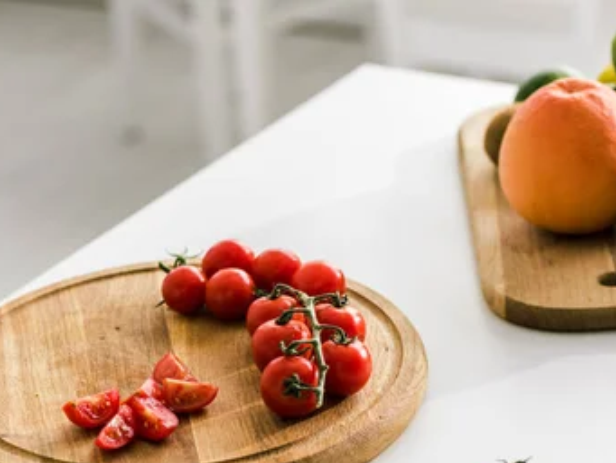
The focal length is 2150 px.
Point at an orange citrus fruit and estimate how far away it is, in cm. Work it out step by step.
Pixel: (575, 158)
Edge pixels: (541, 226), (611, 89)
Apparent span = √((611 − 541)² + (226 − 89)²) = 154 px
Actual span ≈ 10.7 cm
Depth = focal length × actual span / apparent span = 2150 × 10.7 / 154 = 149.4 cm
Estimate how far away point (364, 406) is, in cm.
133.6
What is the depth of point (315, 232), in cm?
161.2
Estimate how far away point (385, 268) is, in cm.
155.0
